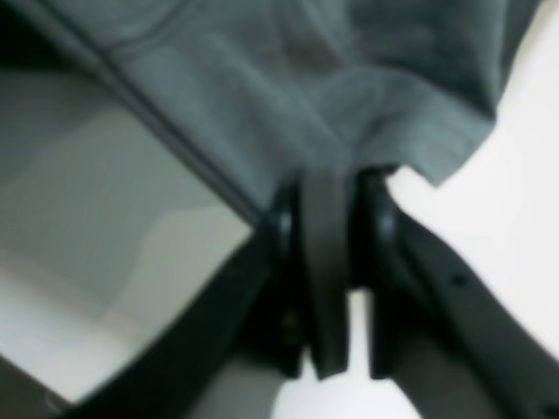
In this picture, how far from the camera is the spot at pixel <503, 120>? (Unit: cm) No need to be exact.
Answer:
About 20 cm.
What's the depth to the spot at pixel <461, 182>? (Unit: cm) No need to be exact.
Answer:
About 19 cm.
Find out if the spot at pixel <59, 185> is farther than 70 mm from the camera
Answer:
Yes.
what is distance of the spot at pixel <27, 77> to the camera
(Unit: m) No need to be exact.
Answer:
About 0.16 m.
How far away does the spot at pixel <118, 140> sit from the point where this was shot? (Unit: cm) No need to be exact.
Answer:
About 16 cm.
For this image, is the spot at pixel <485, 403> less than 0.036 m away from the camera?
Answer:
No.
